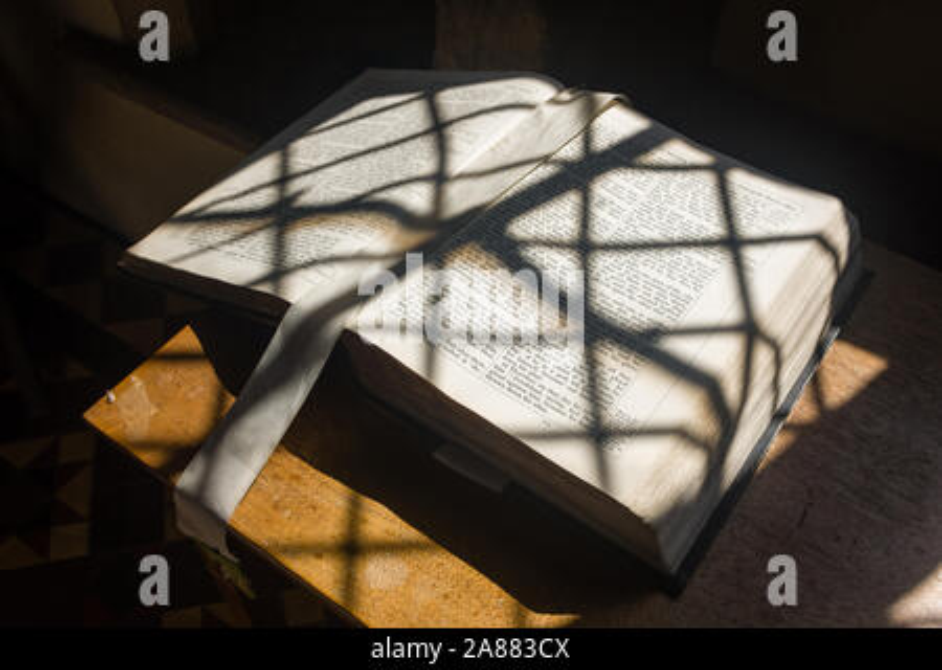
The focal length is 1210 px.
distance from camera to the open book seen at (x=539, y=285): 77 centimetres
